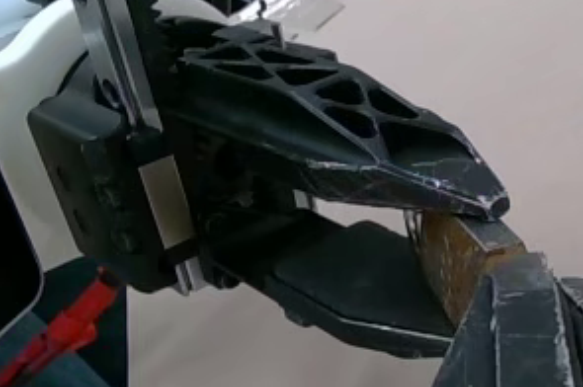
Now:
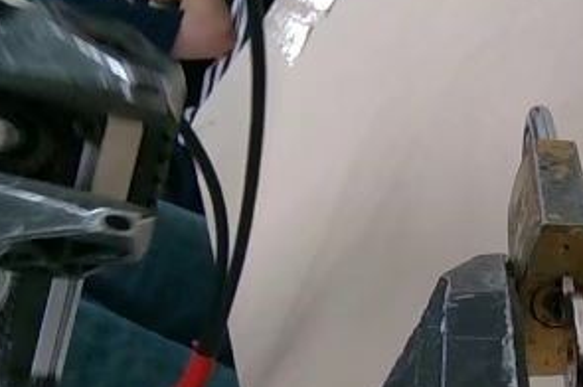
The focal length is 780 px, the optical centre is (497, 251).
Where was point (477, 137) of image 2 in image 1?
hidden
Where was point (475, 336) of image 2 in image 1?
on the gripper
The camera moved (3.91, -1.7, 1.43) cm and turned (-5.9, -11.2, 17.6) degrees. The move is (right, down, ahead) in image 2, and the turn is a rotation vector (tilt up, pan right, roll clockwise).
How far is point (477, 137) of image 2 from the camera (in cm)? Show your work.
In image 1: hidden, so can't triangulate
Estimated depth ~ 29.0 cm
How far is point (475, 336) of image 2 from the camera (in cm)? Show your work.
In image 1: it moves with the camera, so can't triangulate
Estimated depth ~ 7.8 cm
